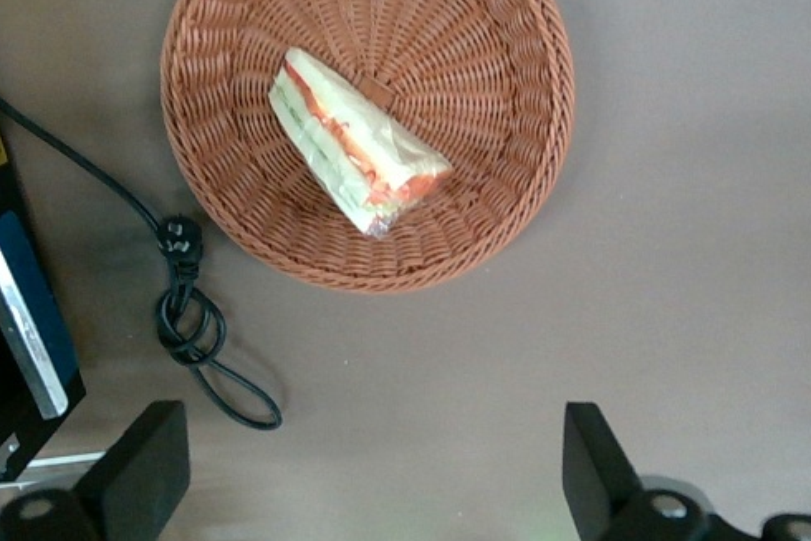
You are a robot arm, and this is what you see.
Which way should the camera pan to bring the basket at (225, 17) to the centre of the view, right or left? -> left
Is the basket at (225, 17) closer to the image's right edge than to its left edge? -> no
